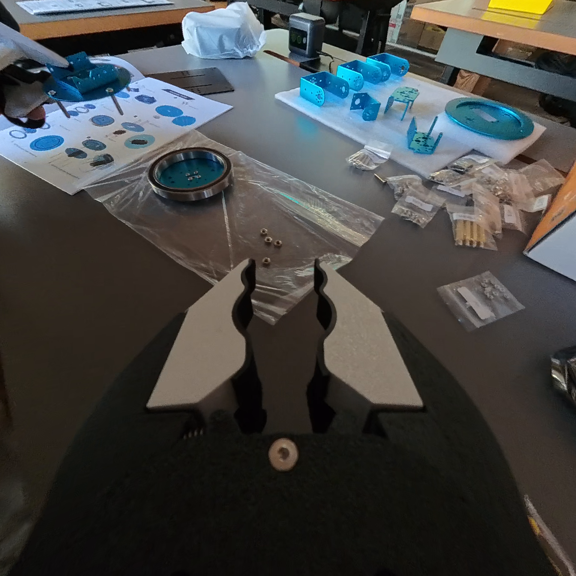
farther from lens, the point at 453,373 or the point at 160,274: The point at 160,274
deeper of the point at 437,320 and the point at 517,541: The point at 437,320
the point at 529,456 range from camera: 0.144 m
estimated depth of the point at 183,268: 0.218 m
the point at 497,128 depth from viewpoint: 0.337 m
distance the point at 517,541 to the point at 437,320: 0.173 m
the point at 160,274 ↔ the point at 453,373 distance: 0.245 m
